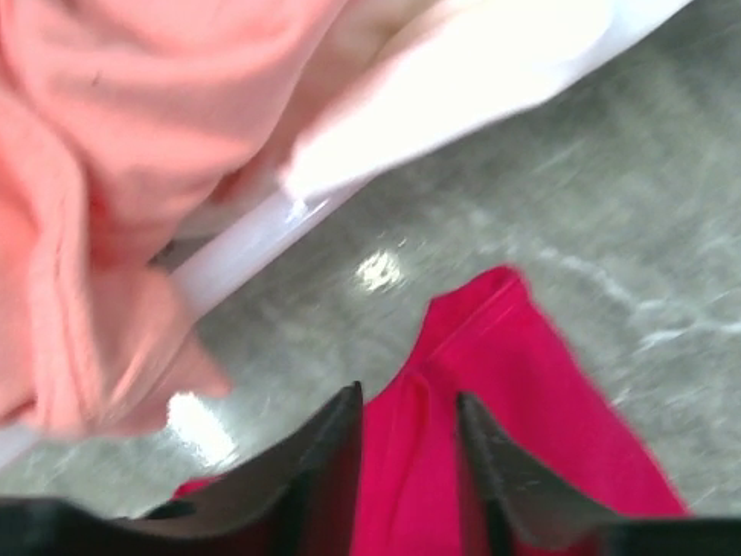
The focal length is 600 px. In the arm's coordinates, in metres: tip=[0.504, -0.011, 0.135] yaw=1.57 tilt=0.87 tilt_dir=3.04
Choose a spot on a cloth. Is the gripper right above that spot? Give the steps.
Cloth: pixel (487, 343)
Where the gripper would land: (388, 364)
Offset right in the picture ≈ 0.041 m
Offset up in the picture ≈ 0.011 m
Picture right, in the arm's axes = (cos(yaw), sin(yaw)) = (cos(1.57), sin(1.57)) = (0.001, 1.000)
Picture up, in the arm's axes = (-sin(yaw), cos(yaw)) = (-1.000, 0.001)
Move = offset right × picture right + offset up × picture up = 0.041 × (0.001, 1.000) + 0.011 × (-1.000, 0.001) = (-0.011, 0.041) m
Goal = tip + move = (0.504, -0.011) + (-0.011, 0.041) = (0.493, 0.030) m
Distance to move = √((-0.011)² + 0.041²) = 0.042 m
Lined up (within 0.02 m)? 0.042 ≥ 0.02, so no
